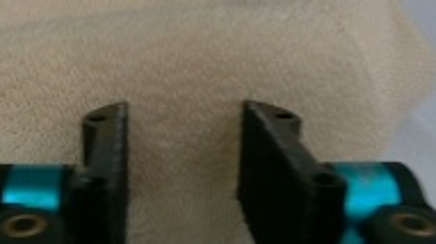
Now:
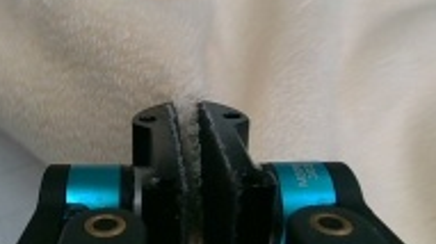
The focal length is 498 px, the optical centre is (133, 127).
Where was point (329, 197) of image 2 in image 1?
on the gripper
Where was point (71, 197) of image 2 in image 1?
on the gripper
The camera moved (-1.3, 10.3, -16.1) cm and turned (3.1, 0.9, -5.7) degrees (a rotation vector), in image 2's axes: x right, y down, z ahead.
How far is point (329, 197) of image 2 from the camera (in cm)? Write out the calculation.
Match in image 1: it moves with the camera, so can't triangulate
Depth ≈ 7.9 cm
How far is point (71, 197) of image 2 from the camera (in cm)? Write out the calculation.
Match in image 1: it moves with the camera, so can't triangulate
Depth ≈ 8.5 cm
